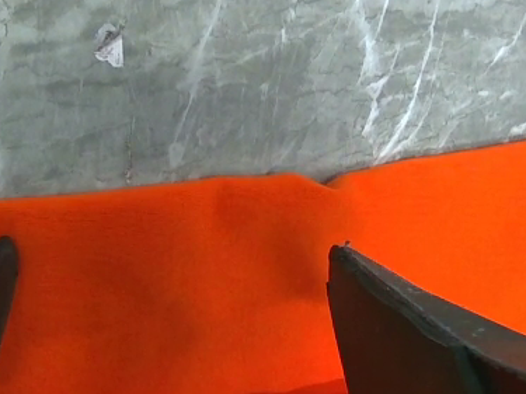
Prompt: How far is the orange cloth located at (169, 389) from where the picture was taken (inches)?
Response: about 7 inches

